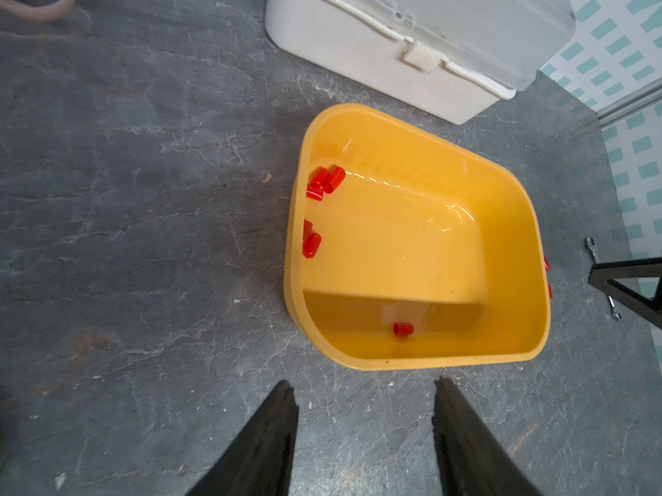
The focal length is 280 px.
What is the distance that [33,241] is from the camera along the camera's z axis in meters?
0.165

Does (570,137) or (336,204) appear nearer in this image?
(336,204)

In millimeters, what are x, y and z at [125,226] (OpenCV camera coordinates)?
(-123, -12, 181)

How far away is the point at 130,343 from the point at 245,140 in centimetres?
14.6

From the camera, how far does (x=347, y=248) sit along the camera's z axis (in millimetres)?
234

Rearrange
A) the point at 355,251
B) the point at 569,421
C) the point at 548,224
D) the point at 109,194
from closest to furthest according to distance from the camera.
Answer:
the point at 109,194 < the point at 355,251 < the point at 569,421 < the point at 548,224

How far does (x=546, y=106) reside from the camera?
467mm

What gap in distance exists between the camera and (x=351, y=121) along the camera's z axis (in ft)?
0.639

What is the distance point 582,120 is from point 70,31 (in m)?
0.789

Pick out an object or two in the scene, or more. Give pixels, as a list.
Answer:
- storage box (411,361)

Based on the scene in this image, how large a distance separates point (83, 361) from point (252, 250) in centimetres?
10.2

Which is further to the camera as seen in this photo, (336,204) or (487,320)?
(487,320)

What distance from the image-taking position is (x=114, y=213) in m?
0.181

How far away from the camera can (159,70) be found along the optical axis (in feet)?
0.680

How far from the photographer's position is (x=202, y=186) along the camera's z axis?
0.666ft

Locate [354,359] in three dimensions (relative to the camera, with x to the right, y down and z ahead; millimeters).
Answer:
(14, 57, 152)

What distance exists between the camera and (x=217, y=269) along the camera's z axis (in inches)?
7.74

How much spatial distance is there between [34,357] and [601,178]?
0.810 meters
